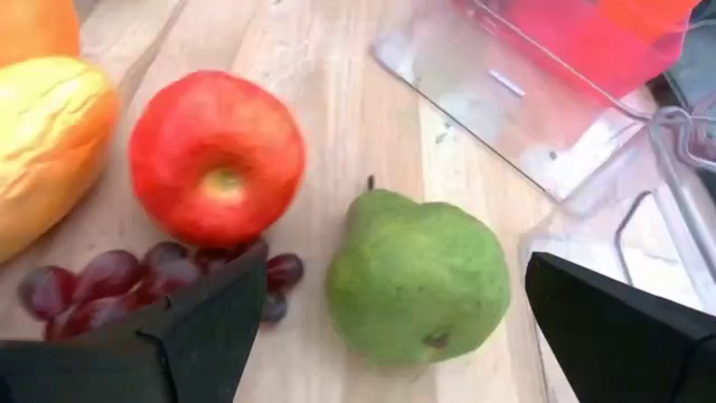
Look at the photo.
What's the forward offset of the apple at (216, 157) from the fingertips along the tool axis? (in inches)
approx. 1.6 in
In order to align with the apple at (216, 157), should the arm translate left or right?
left
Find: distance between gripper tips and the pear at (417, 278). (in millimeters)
approx. 24 mm
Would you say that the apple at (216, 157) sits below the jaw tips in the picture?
no
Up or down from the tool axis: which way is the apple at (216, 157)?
up
